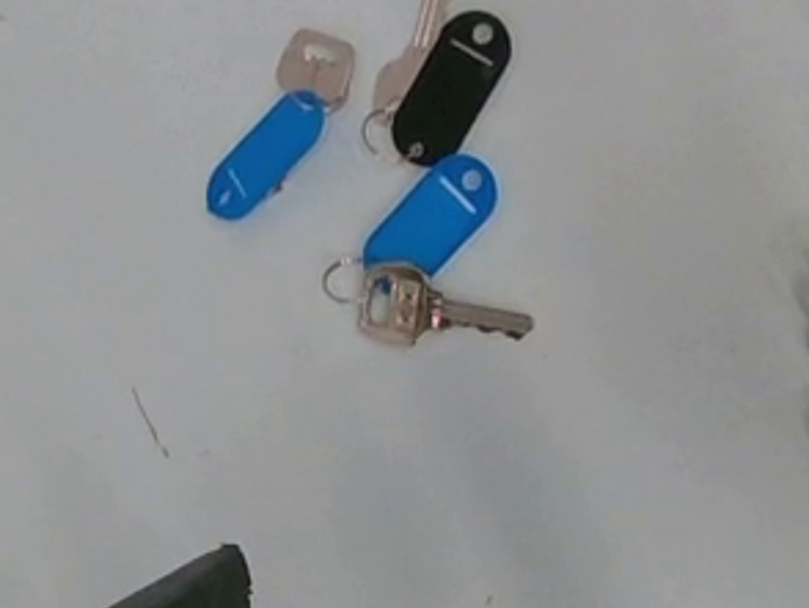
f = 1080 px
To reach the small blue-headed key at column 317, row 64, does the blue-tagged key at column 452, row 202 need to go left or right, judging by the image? left
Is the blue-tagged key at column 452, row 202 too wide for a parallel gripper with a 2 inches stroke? no
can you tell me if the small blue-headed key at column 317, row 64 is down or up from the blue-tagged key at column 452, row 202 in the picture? up
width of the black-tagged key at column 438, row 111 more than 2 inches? no
